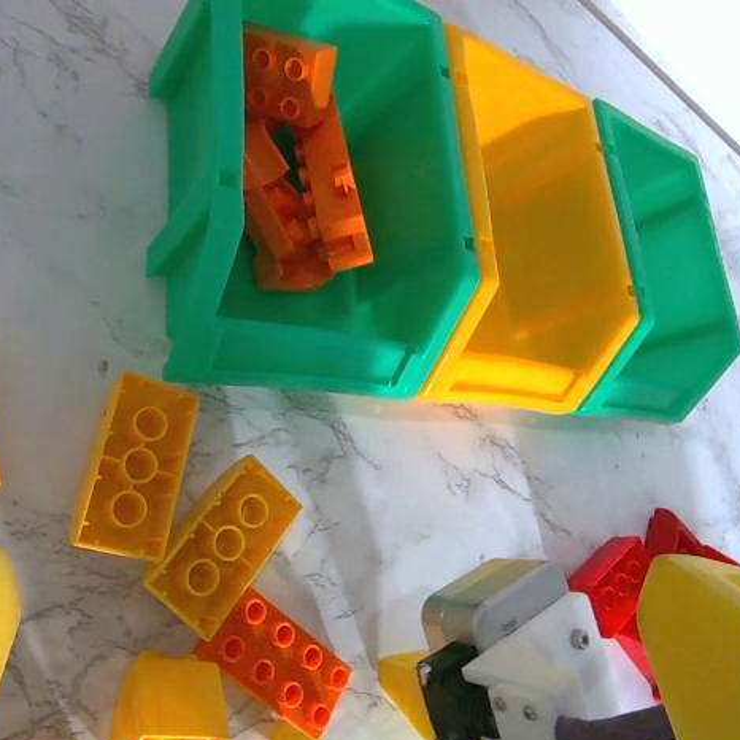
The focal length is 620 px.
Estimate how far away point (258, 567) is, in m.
0.236
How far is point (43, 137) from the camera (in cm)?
25.6
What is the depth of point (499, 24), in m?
0.478
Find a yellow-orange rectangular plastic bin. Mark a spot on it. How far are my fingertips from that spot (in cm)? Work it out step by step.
Where the fingertips would meet: pixel (319, 572), depth: about 9.5 cm
Yellow-orange rectangular plastic bin: pixel (550, 316), depth: about 36.4 cm
Ahead = object depth - fingertip depth = 36.4 - 9.5 = 26.9 cm
Right of the fingertips: about 13.8 cm
Down from the fingertips: about -6.6 cm
Distance = sqrt(ahead^2 + right^2 + down^2) = sqrt(26.9^2 + 13.8^2 + (-6.6)^2) = 30.9 cm
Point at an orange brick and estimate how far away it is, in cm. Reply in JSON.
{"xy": [289, 70], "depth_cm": 26.5}
